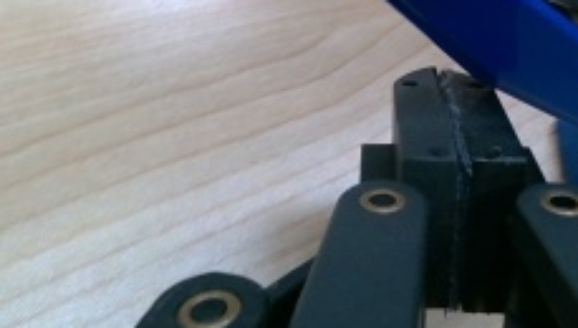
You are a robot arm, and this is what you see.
1. What is the depth value of the opened blue stapler at (503, 21)?
A. 4 centimeters
B. 7 centimeters
C. 2 centimeters
D. 1 centimeter
B
2. Point (18, 36) is how far from the camera?
A. 22 centimeters
B. 14 centimeters
B
3. What is the direct line distance between the opened blue stapler at (503, 21) and point (526, 127)?
A. 16 centimeters
B. 8 centimeters
B
4. Quick one: depth of point (238, 172)?
A. 13 centimeters
B. 28 centimeters
C. 60 centimeters
D. 6 centimeters
A
